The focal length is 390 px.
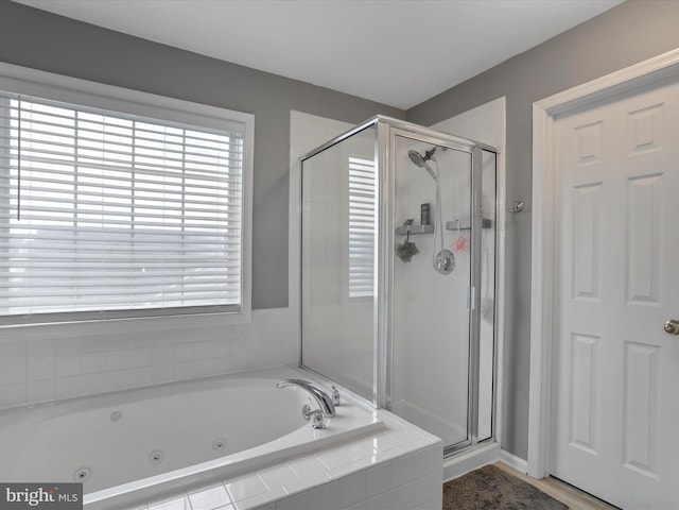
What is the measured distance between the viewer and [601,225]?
1889mm

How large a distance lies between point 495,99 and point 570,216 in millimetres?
845

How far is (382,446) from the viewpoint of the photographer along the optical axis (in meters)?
1.54

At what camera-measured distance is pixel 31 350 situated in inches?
73.4

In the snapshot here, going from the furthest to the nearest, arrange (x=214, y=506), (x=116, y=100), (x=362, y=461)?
(x=116, y=100) > (x=362, y=461) > (x=214, y=506)

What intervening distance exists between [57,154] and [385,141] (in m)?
1.62

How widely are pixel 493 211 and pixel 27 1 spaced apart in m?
2.60

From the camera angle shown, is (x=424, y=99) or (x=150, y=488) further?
(x=424, y=99)

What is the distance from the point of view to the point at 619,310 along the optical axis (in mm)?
1823

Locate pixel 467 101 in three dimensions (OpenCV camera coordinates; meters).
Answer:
(0.84, -1.01, 2.54)

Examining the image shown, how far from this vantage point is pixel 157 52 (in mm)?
2154

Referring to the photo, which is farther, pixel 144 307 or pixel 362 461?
pixel 144 307

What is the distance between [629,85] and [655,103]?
135 mm

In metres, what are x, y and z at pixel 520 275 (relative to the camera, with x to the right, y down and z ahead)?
(1.02, 0.12, 2.17)

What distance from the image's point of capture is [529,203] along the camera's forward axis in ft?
6.98

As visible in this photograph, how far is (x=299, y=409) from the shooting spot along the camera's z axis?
211 cm

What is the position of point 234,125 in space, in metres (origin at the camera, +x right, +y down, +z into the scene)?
(-0.64, -0.79, 2.37)

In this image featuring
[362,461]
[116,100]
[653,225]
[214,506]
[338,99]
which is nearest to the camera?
[214,506]

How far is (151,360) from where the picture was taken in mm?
2150

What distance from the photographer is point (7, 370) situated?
1.82 meters

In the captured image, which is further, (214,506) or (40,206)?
(40,206)

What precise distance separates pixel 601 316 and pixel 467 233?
2.49 feet

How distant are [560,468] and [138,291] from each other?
246 centimetres
